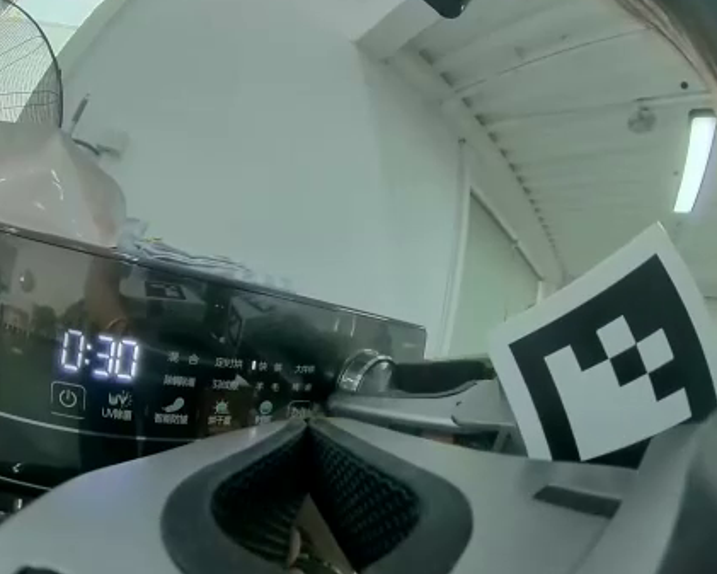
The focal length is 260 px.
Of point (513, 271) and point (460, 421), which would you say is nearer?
point (460, 421)

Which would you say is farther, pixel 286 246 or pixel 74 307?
pixel 286 246

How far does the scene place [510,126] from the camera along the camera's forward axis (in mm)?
2012

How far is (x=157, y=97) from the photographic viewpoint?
59.3cm

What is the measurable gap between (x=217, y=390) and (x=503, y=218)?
3.509 m

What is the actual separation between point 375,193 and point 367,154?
20.6 centimetres

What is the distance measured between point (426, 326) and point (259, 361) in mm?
1667

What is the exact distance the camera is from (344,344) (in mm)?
193

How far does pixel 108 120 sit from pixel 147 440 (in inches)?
39.19

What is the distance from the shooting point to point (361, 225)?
1255 millimetres

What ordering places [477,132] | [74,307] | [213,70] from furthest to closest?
[477,132] > [213,70] > [74,307]

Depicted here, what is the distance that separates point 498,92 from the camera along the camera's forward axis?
1688mm

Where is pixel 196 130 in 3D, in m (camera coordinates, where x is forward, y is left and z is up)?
(0.703, 0.533, 0.563)

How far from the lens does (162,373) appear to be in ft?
0.332

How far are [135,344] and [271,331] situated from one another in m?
0.077

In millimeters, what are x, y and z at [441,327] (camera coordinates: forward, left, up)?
(1869, -608, -290)

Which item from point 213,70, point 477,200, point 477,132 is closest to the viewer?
point 213,70

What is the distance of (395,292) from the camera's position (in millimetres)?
1464

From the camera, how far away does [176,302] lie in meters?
0.109

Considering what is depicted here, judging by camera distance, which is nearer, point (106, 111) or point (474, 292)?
point (106, 111)

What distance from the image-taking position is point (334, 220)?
1.138 m

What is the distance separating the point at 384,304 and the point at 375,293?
0.090 m

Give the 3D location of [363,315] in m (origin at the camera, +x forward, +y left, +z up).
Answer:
(0.211, -0.004, -0.024)
